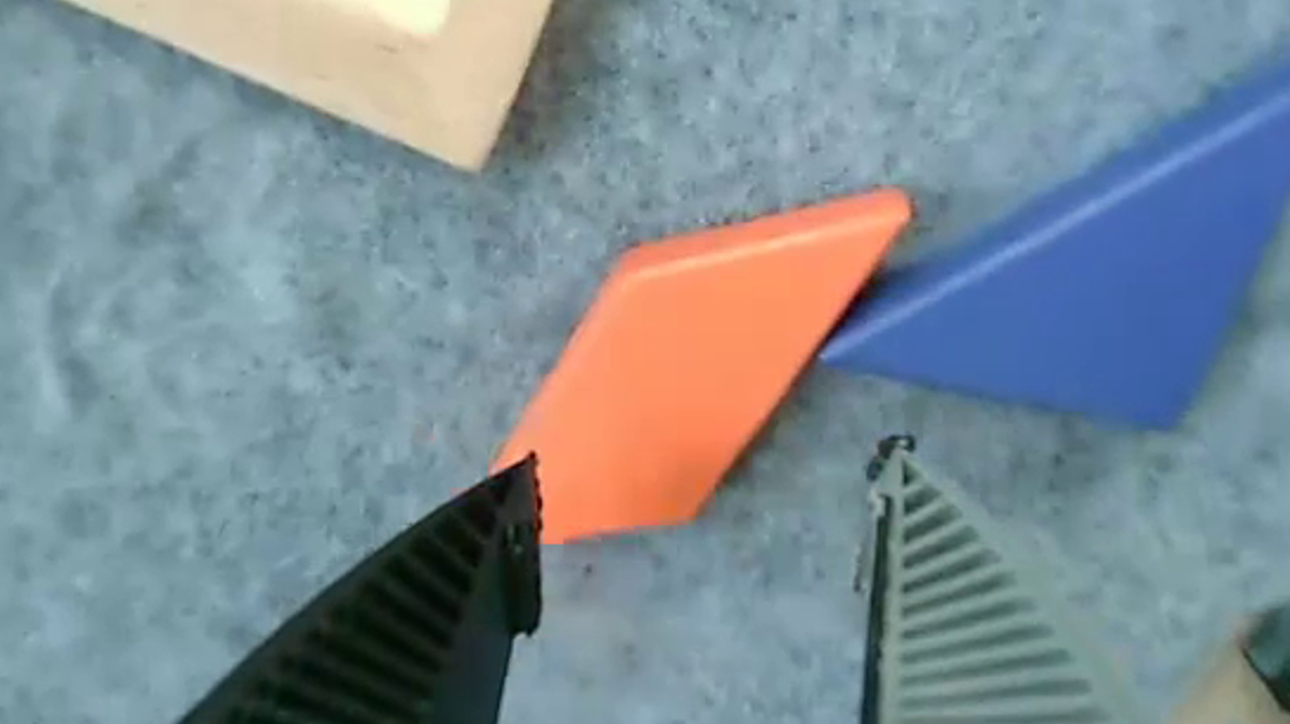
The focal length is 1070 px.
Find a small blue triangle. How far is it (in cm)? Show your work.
Pixel: (1092, 301)
Edges: (1065, 184), (1187, 406)
Size in pixels = √((1187 − 1065)² + (406 − 184)²) = 253 px
Actual size ≈ 3.2 cm
Depth = focal length × actual size ÷ size in pixels = 1070 × 3.2 ÷ 253 = 13.5 cm
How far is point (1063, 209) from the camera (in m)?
0.122
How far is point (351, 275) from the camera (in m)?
0.135
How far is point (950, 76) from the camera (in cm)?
12.4
